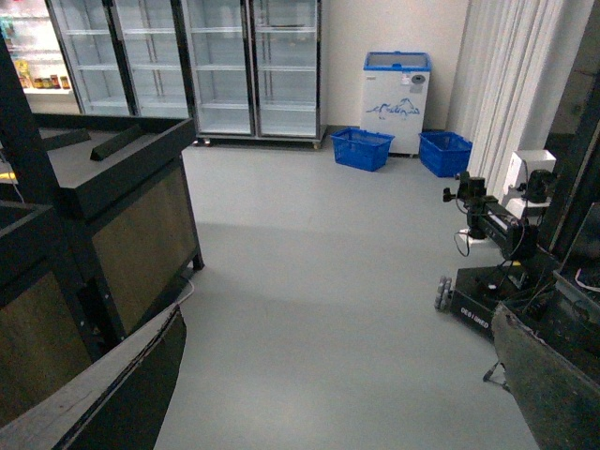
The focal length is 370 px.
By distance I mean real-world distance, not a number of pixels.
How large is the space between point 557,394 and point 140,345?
3.46 inches

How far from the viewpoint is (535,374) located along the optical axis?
81 millimetres

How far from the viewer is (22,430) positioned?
6.0 centimetres

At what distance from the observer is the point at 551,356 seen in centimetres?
7.9

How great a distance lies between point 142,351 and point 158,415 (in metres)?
0.019

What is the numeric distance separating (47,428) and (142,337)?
0.082 ft

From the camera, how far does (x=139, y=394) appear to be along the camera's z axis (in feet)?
0.250

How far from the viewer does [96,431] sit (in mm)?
63

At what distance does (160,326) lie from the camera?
3.41 inches

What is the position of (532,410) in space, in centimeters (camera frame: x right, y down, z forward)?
(5.2, 4.0, 8.3)

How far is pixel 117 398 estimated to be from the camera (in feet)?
0.226

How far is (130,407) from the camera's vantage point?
7.3 centimetres

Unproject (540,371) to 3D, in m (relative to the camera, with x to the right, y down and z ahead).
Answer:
(0.052, 0.031, 0.080)

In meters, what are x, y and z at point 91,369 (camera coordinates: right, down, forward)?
(-0.042, 0.028, 0.074)

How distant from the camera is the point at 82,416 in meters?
0.062
